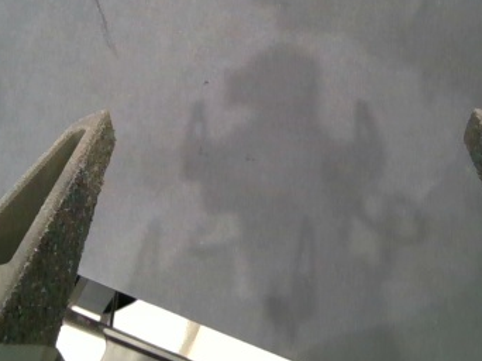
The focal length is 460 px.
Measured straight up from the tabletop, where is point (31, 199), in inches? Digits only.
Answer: 8.4
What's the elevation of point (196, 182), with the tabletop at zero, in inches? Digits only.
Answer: 0.0
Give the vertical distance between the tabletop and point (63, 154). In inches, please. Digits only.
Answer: 7.9
